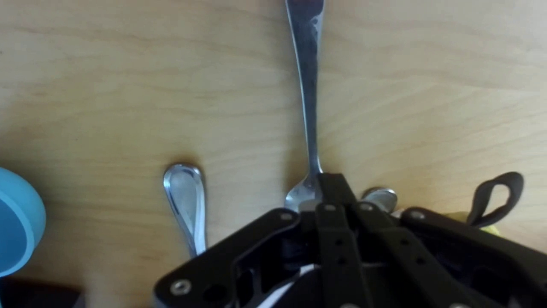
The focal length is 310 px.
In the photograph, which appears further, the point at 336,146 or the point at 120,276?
the point at 120,276

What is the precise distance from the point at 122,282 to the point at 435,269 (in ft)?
0.795

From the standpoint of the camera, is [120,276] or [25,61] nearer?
[25,61]

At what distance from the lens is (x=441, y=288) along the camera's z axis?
0.075m

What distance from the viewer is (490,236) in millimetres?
107

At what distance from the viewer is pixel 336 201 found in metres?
0.133

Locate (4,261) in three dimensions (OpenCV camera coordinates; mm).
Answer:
(-166, 64, 192)

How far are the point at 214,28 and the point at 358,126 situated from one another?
0.102m

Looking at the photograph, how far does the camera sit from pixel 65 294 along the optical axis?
244 mm

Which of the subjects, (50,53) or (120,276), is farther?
(120,276)

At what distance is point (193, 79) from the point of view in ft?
0.589

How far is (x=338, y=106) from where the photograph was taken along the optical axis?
18.9 cm

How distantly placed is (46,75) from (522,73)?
0.273 m

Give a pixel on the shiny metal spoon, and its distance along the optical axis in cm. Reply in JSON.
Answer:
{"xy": [309, 94], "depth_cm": 18.4}

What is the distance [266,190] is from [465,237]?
0.130 meters

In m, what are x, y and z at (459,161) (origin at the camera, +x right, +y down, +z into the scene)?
(0.123, 0.004, 0.210)

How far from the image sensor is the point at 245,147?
200 millimetres

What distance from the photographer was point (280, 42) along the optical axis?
0.172 m
